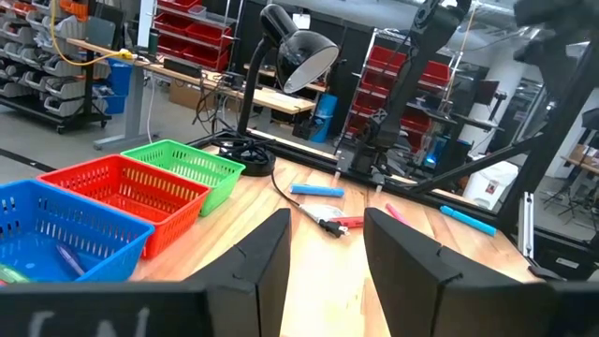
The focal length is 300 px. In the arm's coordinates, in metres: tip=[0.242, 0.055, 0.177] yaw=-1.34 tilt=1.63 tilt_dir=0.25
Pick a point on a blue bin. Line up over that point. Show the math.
Blue bin: at (49, 216)
Going straight down, the gripper lands: below the picture
Error right in the picture ~ -0.243 m
Error up in the picture ~ 0.189 m
Picture right, in the arm's axes = (cos(yaw), sin(yaw)) = (cos(-1.34), sin(-1.34)) = (0.229, -0.973)
Picture up, in the arm's axes = (-sin(yaw), cos(yaw)) = (0.973, 0.229)
Move = error right * picture right + error up * picture up = -0.243 * (0.229, -0.973) + 0.189 * (0.973, 0.229) = (0.128, 0.280) m
New position = tip + move = (0.242, 0.055) + (0.128, 0.280) = (0.370, 0.335) m
Distance to move = sqrt(0.128**2 + 0.280**2) = 0.308 m
Lined up before moving (within 0.02 m)? 0.308 >= 0.02, so no
